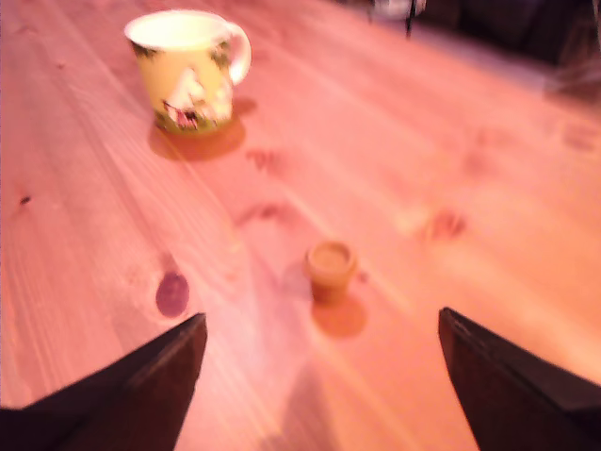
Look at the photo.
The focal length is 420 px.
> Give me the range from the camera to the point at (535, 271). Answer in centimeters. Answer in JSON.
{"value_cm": 25.6}
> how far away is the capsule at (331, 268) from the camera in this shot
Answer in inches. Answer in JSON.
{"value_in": 9.2}
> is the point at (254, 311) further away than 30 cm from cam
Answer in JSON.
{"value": false}
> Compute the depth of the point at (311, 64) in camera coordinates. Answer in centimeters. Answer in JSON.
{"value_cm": 46.3}
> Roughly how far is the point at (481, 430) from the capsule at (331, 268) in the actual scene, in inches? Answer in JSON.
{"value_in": 5.4}
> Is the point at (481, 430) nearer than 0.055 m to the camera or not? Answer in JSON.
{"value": false}
